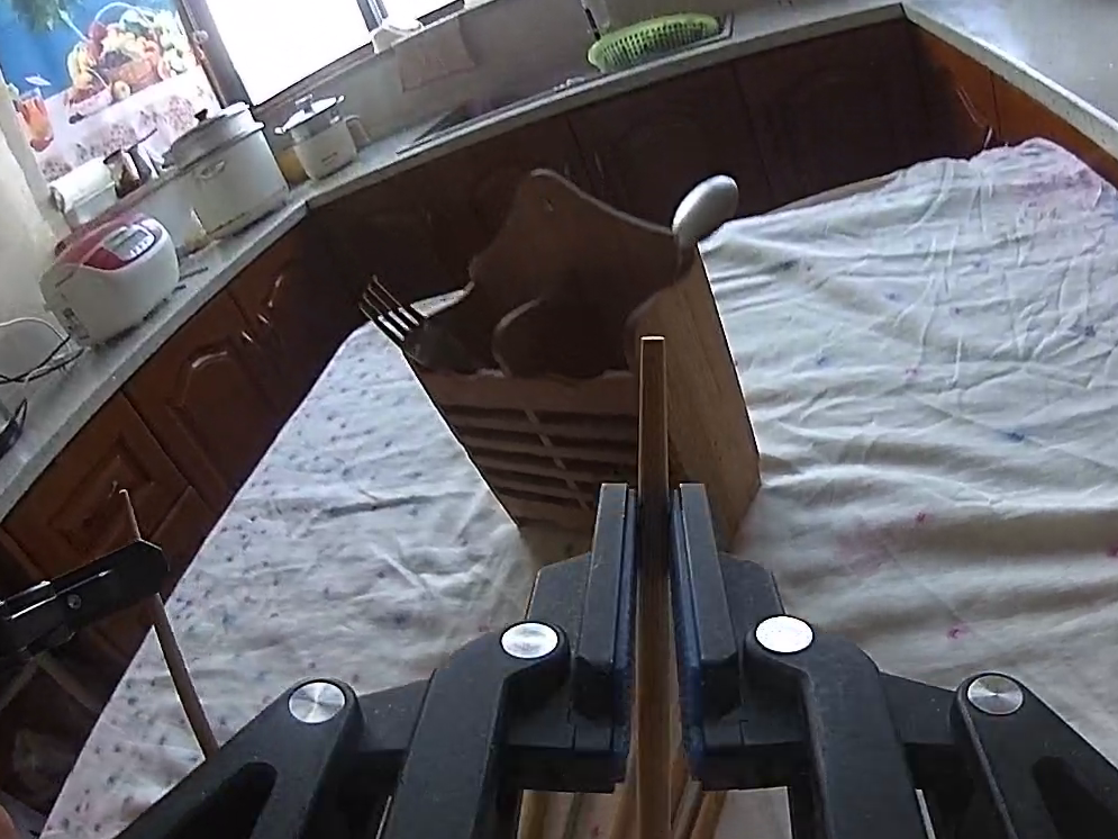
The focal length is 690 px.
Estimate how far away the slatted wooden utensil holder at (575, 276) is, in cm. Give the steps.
Actual size ≈ 18.8 cm
Edge pixels: (471, 286), (753, 495)
Size in pixels = √((753 − 471)² + (495 − 286)²) = 351 px
Distance from the camera = focal length × actual size ÷ size in pixels = 690 × 18.8 ÷ 351 = 37.0 cm
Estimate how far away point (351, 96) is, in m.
1.955
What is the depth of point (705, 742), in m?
0.066
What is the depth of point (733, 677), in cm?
7.4
